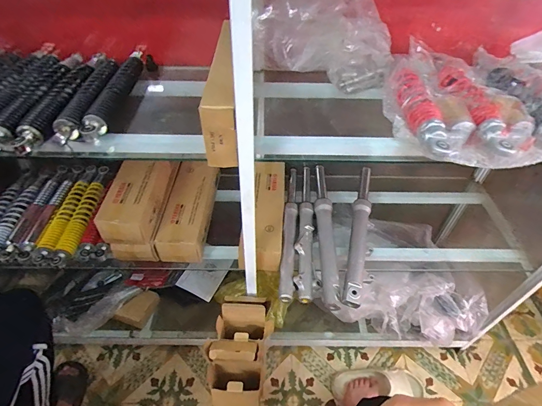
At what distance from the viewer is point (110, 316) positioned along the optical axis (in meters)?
1.070

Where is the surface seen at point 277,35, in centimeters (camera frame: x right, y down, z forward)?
(1.4, -37.5, 72.8)

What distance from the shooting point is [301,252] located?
817 mm

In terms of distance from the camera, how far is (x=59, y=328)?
42.31 inches

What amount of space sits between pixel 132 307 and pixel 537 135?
1.157 m

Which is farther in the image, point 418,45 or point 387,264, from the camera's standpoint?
point 387,264

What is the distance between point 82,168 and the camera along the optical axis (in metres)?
1.063

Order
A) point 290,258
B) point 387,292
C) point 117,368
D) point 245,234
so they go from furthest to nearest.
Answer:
1. point 117,368
2. point 387,292
3. point 290,258
4. point 245,234

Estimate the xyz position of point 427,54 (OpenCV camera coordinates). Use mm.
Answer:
(355, -339, 739)

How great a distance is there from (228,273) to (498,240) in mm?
892

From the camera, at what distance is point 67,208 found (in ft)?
2.975

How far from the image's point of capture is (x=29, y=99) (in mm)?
667

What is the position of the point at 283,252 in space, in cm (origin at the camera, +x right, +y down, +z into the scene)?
(3.0, 12.1, 78.9)

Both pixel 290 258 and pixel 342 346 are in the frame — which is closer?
pixel 290 258

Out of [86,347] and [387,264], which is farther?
[86,347]

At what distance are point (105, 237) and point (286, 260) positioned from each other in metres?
0.436

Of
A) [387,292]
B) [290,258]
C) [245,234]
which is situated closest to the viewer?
[245,234]

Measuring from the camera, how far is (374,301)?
943mm

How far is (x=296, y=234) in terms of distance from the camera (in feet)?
2.813

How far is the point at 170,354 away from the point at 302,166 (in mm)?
790

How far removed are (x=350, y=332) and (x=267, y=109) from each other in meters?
0.782

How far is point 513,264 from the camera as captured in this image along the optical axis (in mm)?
870

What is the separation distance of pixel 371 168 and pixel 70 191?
92.9 centimetres
